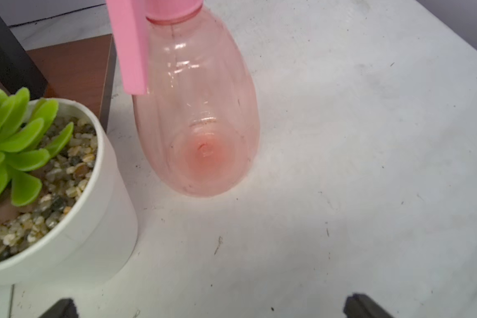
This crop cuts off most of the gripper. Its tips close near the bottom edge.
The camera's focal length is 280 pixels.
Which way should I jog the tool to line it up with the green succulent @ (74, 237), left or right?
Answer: For the green succulent @ (74, 237), it's left.
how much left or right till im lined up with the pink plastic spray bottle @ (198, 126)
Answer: 0.7 cm to the left, approximately.
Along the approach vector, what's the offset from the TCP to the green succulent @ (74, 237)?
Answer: Around 3.1 cm forward.
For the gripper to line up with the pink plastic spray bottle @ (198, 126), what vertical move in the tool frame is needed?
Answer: Looks like 3.0 cm up.
